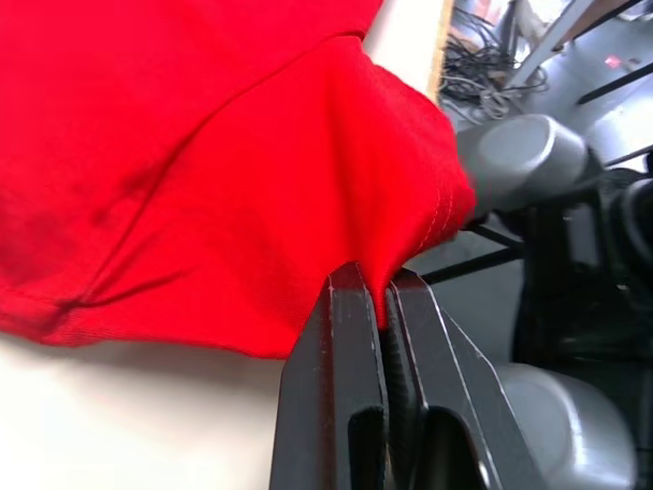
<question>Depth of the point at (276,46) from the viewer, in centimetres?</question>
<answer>15.9 cm</answer>
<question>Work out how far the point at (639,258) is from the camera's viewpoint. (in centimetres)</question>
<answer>29.3 cm</answer>
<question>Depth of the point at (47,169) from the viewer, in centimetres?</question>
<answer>13.0 cm</answer>
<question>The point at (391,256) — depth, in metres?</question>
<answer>0.083 m</answer>
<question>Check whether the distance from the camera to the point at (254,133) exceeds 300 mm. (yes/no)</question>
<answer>No</answer>
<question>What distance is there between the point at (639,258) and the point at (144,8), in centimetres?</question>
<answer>33.4 cm</answer>
